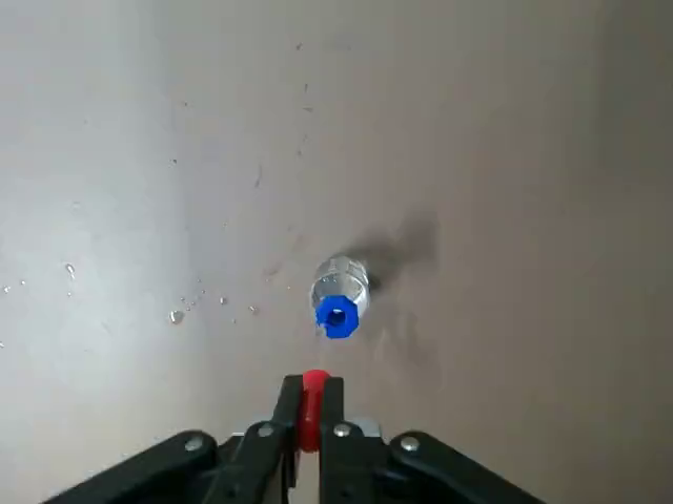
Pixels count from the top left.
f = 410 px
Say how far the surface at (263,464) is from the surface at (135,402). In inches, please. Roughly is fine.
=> 18 inches
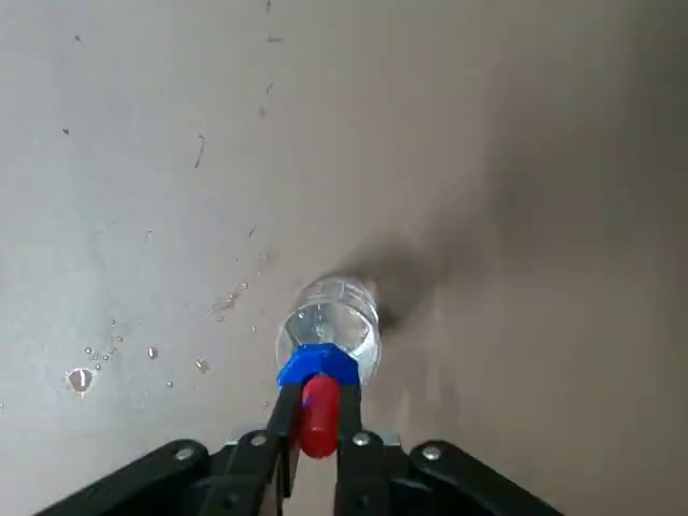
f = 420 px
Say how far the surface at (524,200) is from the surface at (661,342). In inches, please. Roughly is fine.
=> 5 inches
